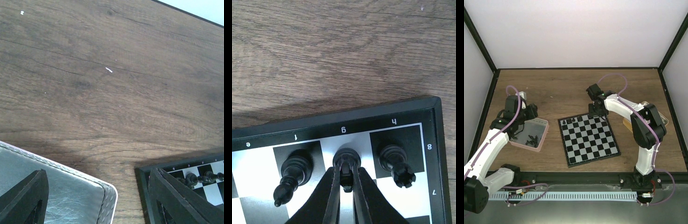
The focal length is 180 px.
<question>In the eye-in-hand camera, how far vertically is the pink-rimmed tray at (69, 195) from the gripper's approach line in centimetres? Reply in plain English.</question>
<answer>It's 12.9 cm down.</answer>
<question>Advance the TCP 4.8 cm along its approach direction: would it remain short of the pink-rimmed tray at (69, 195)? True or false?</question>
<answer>True</answer>
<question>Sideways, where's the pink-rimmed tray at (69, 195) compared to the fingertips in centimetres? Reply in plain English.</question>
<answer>3.9 cm left.</answer>
